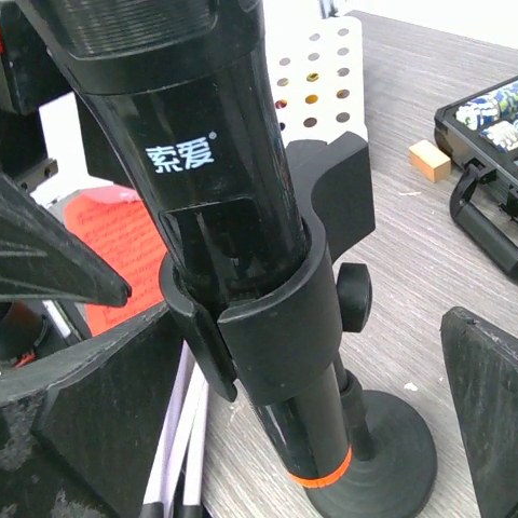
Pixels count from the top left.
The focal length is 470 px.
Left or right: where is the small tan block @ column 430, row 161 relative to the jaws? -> For the small tan block @ column 430, row 161, it's right.
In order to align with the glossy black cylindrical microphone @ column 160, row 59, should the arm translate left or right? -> Left, that's it.
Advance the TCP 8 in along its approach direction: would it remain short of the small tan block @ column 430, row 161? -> Yes
